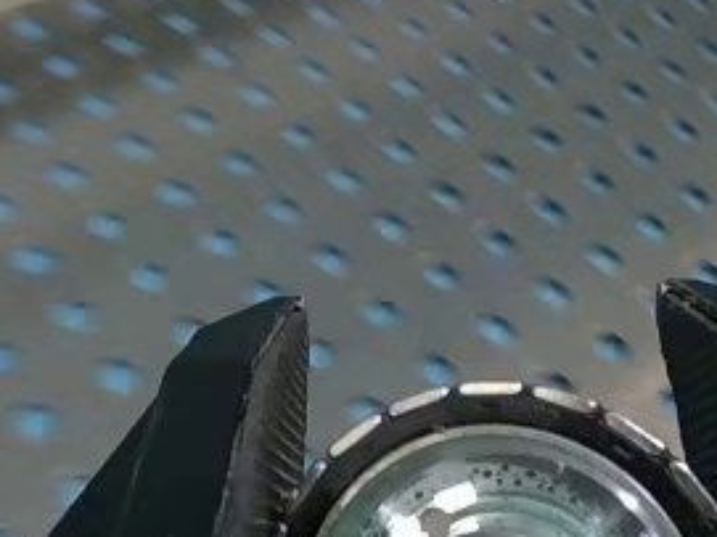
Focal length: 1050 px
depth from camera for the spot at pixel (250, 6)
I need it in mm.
271 mm
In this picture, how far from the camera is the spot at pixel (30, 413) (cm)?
19.5 cm
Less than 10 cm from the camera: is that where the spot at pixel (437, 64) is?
no
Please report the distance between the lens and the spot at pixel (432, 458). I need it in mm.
85 mm
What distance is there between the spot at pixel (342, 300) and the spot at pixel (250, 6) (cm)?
9.4 cm
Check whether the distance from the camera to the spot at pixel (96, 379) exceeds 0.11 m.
yes
